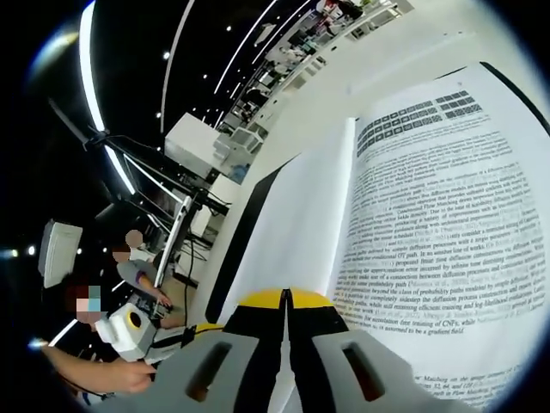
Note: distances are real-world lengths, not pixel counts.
The segment joining point (x=192, y=144) and point (x=356, y=217) has a length of 454.4 cm.
The scene depth at point (x=385, y=289) is 8.1 cm.
The z-distance from the camera to point (x=356, y=217) is 12.6 cm.
The straight-line distance between point (x=298, y=184) and point (x=385, y=289) is 18.2 cm.
The camera sees point (x=194, y=132) at a depth of 382.5 cm.
Between point (x=192, y=144) and point (x=298, y=184), the lens is nearest to point (x=298, y=184).
